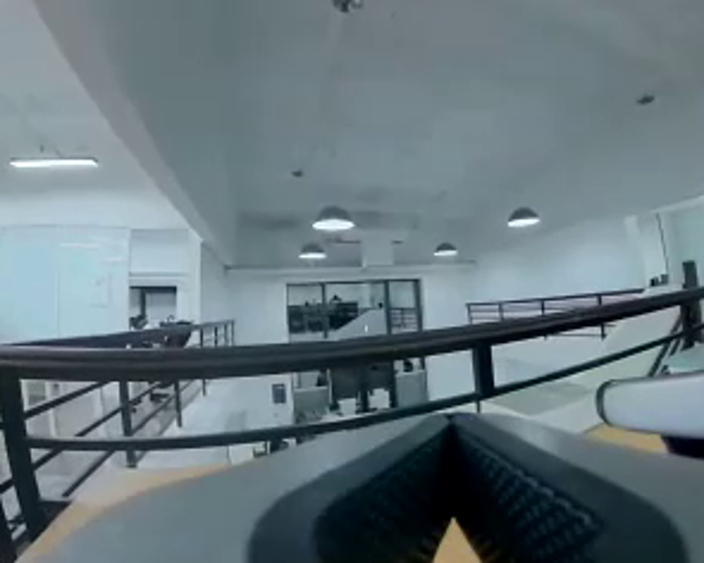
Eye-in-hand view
<question>Measure the straight-line distance from the spot at pixel 168,115 to the spot at pixel 366,237. I need it in metres. No need to be exact.</question>
<answer>5.1 m</answer>
<question>Measure the straight-line distance from the spot at pixel 263,225 to the spot at pixel 535,246. I need it in metres. No need to be exact.</question>
<answer>5.4 m</answer>
<question>Measure the straight-line distance from the spot at pixel 428,63 to the spot at pixel 657,27. I need it in metres. No need to be exact.</question>
<answer>2.5 m</answer>
<question>depth of the spot at pixel 366,237
I need it in metres. No need to be exact.</question>
<answer>7.2 m</answer>
<question>Say the depth of the spot at pixel 168,115. I need it in metres. No need to be exact.</question>
<answer>2.4 m</answer>
